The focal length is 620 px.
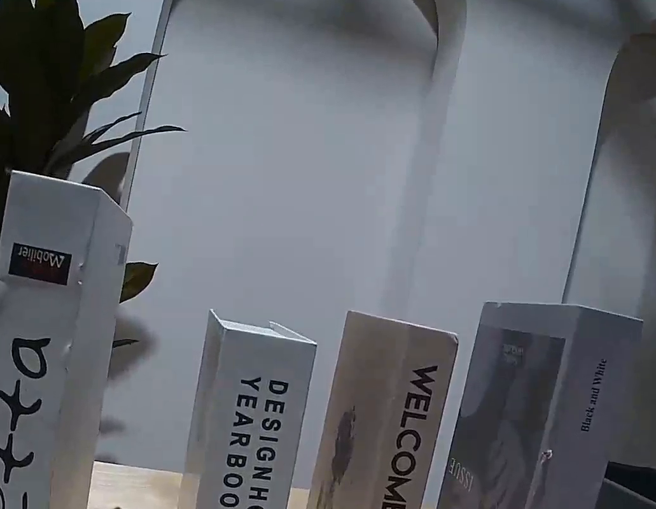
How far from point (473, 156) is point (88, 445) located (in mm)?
1575

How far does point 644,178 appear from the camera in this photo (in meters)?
2.181

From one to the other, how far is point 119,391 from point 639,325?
5.340ft

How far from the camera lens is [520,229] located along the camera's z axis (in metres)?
1.828

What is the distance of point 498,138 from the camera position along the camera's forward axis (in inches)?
71.60

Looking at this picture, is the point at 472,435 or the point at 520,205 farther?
the point at 520,205

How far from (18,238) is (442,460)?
165.0 centimetres

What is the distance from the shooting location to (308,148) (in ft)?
6.157

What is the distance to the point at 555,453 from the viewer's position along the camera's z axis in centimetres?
32.4

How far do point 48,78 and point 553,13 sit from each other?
1.415 meters

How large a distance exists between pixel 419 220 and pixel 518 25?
63.6 cm

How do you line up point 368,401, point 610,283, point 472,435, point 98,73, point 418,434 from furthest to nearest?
point 610,283
point 98,73
point 472,435
point 368,401
point 418,434

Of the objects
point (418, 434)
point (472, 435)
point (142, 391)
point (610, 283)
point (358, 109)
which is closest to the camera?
point (418, 434)

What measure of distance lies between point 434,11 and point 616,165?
80.8 centimetres

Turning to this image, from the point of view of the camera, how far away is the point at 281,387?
0.979 feet

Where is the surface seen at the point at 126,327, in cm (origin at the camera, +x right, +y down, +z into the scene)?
(-57.2, 18.9, 173.6)

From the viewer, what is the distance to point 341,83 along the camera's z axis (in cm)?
190.8

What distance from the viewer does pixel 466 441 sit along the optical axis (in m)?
0.455

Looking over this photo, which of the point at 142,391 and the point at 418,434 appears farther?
the point at 142,391

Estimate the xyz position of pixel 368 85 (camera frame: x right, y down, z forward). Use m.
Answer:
(0.118, -0.507, 1.926)

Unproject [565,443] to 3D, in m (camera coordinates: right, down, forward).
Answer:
(0.132, 0.100, 0.325)

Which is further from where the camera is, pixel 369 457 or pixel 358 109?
pixel 358 109

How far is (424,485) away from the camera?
1.034 ft
